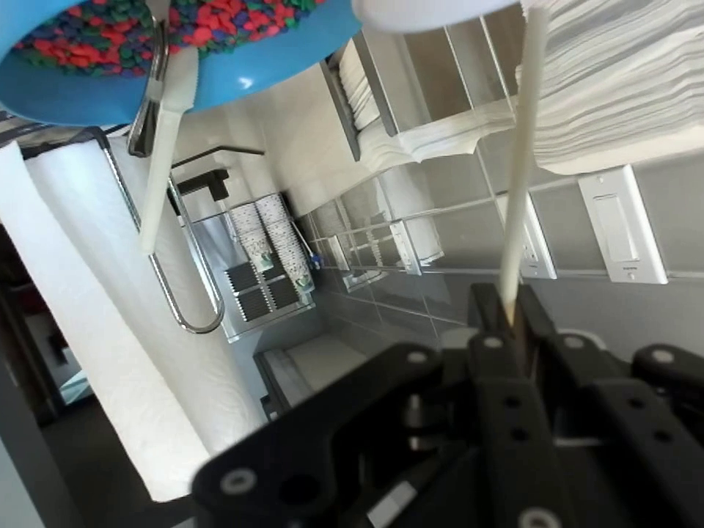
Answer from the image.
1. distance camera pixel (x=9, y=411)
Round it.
around 356 centimeters
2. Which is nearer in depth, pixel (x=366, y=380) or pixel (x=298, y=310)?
pixel (x=366, y=380)
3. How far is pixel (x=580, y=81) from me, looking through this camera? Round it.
around 31 centimeters
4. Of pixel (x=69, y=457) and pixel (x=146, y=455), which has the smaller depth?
pixel (x=146, y=455)
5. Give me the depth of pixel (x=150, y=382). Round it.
around 41 centimeters
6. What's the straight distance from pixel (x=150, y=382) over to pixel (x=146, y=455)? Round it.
around 6 centimeters
